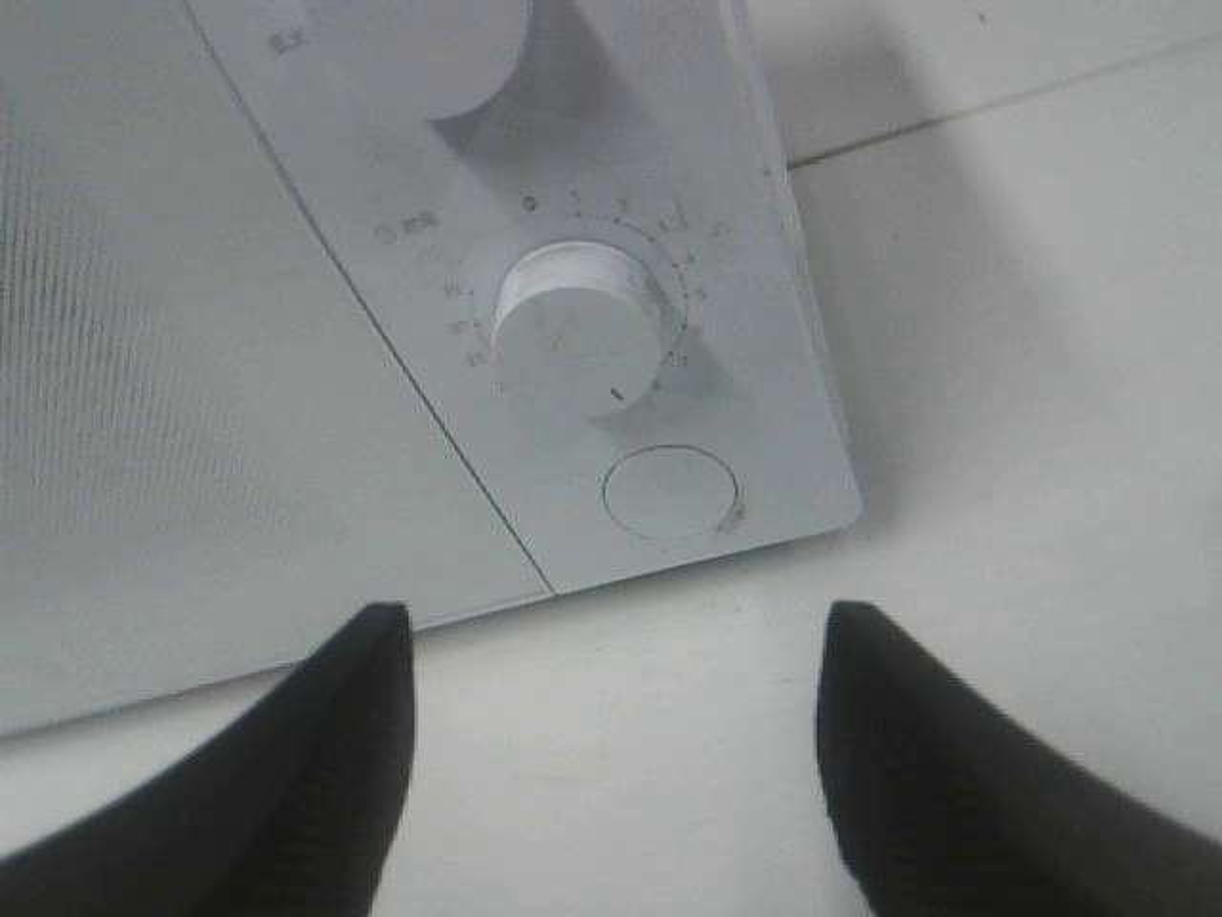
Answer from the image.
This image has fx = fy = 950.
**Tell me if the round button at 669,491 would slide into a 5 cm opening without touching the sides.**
yes

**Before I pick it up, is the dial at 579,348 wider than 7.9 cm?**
no

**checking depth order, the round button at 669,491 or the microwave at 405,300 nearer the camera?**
microwave

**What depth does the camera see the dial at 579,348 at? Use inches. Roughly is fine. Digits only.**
8

